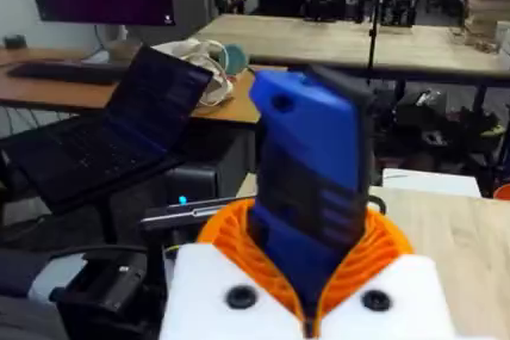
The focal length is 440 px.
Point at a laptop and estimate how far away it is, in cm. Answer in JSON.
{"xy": [82, 154], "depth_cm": 93.0}
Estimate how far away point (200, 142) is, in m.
1.542
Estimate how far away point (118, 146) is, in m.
0.954
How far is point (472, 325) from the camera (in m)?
0.592
